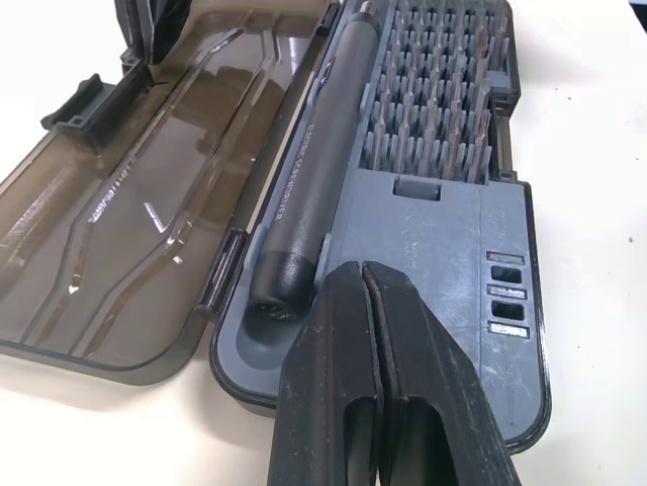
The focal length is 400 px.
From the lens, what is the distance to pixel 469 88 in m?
0.15

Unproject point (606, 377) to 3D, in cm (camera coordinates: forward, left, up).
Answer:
(10.9, -7.8, -3.6)

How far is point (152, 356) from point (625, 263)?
15.0cm

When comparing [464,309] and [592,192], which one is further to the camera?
[592,192]

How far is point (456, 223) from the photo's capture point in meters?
0.12

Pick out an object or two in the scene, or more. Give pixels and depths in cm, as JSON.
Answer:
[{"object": "dark screwdriver", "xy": [309, 172], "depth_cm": 12.1}]

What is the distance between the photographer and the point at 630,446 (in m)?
0.10

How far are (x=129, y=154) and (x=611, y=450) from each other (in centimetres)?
18.3

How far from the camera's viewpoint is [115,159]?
15.8 centimetres

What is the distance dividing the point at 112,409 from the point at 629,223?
17.5 centimetres

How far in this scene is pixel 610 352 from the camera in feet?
0.37

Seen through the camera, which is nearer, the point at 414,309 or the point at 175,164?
the point at 414,309

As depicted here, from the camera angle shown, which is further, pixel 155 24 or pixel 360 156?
pixel 155 24

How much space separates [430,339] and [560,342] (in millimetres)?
72

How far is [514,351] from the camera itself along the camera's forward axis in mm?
95

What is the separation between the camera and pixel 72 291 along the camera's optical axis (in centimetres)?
12.5

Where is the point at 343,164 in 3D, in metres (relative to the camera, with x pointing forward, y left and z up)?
(0.128, -0.006, 0.026)

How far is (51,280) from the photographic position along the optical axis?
127 mm
